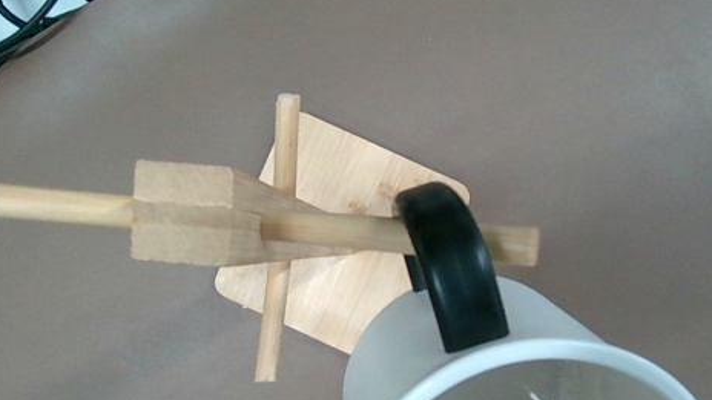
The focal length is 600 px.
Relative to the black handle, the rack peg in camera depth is farther.
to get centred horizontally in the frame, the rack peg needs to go left.
